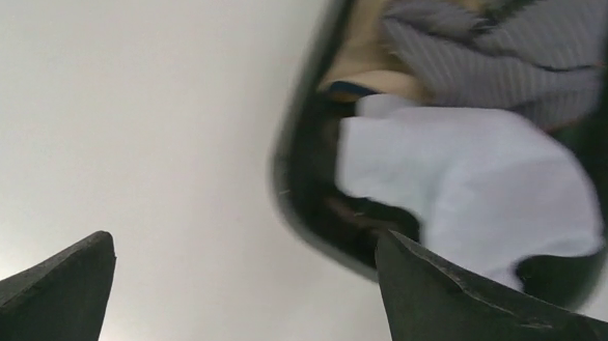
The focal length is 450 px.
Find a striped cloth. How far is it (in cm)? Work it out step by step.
Pixel: (510, 58)
Edge pixels: (400, 0), (605, 38)
Size in pixels = √((605 − 400)² + (38 − 0)²) = 208 px
Actual size ≈ 14.1 cm
Distance = focal length × actual size ÷ size in pixels = 450 × 14.1 ÷ 208 = 30.5 cm
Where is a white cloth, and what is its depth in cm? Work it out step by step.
Pixel: (462, 165)
Edge pixels: (358, 105), (584, 255)
Size in pixels = √((584 − 358)² + (255 − 105)²) = 271 px
Actual size ≈ 16.4 cm
Distance = focal length × actual size ÷ size in pixels = 450 × 16.4 ÷ 271 = 27.2 cm
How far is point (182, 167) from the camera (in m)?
0.37
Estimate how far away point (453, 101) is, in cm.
30.0
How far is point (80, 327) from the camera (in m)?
0.12
